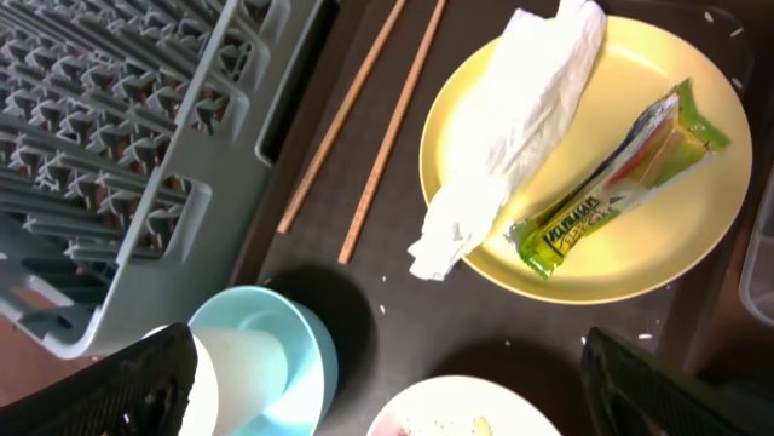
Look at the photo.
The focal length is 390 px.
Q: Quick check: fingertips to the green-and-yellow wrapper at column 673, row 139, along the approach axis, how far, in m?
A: approx. 0.157 meters
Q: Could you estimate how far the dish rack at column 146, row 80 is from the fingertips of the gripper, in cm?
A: approx. 41.6 centimeters
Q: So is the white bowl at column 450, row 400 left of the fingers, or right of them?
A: right
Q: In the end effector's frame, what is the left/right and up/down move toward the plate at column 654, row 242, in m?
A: 0.160 meters to the right, 0.039 meters down
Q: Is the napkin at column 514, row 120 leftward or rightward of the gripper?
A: right
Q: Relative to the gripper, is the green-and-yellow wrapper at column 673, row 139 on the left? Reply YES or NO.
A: NO
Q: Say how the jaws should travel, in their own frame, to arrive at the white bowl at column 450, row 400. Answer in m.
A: 0.039 meters to the right, 0.125 meters down, 0.095 meters forward
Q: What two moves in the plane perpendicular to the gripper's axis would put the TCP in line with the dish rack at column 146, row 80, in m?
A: 0.240 meters to the left, 0.033 meters up
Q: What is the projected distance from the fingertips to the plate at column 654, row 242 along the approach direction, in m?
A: approx. 0.133 meters
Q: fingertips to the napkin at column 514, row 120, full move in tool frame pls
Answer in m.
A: 0.080 meters to the right, 0.024 meters up, 0.174 meters forward
